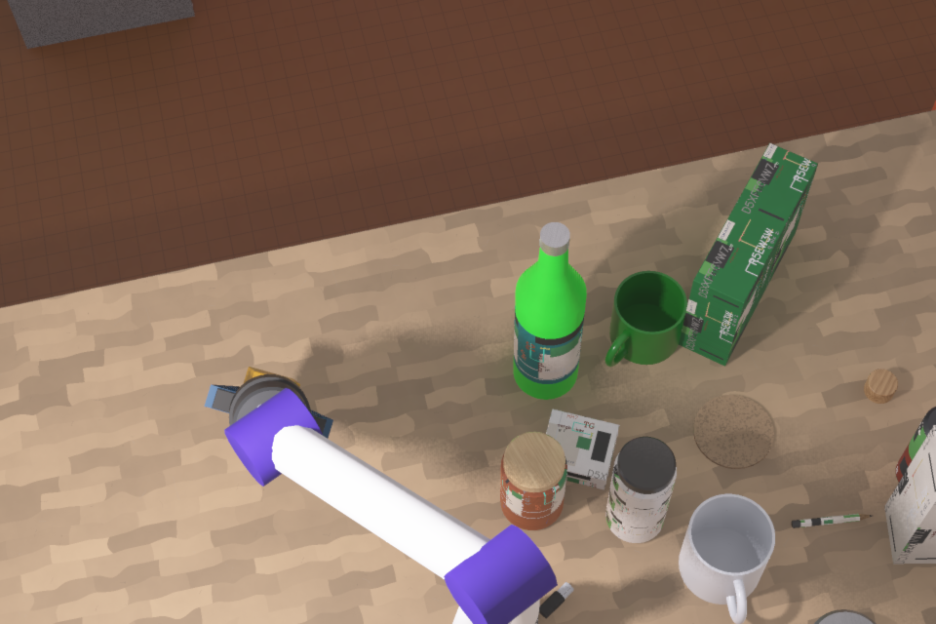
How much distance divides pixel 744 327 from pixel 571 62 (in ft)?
4.798

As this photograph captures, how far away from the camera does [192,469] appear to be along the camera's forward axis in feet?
5.708

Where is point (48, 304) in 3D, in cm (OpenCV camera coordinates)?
(-50.7, -0.9, 184.7)

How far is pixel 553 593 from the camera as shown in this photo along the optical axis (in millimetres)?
1653

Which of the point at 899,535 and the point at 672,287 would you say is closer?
the point at 899,535

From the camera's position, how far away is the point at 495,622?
1128 mm

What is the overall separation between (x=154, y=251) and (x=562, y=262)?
156.0 centimetres

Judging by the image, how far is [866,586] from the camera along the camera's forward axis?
166.3cm

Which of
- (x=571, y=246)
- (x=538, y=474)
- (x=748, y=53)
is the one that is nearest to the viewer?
(x=538, y=474)

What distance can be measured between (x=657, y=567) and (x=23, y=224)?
1749mm

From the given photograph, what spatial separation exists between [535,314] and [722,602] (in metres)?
0.372

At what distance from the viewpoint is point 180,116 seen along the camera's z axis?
3.103 meters

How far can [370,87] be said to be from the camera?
10.279 ft

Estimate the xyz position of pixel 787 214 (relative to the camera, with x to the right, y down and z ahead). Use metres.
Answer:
(0.358, -0.109, 1.715)

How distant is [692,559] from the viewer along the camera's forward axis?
1601 mm

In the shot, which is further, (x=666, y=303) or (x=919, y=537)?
(x=666, y=303)

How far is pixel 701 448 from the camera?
174.0 centimetres

